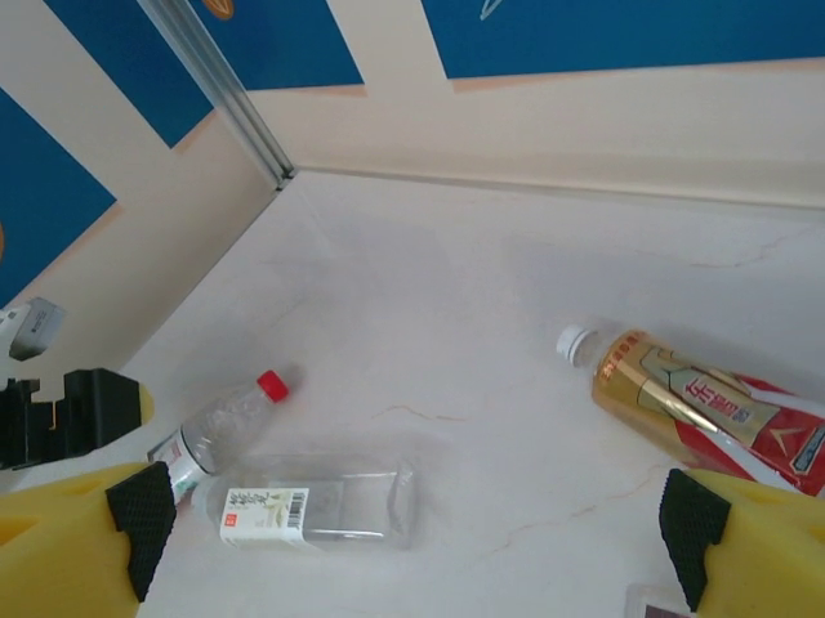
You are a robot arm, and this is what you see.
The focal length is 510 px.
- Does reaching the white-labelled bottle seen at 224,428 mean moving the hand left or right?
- Left, as far as I can tell.
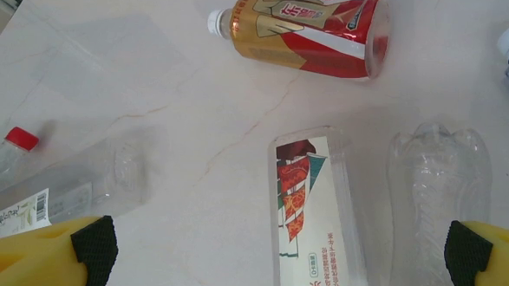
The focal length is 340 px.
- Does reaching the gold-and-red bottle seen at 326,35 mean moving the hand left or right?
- Right, as far as I can tell.
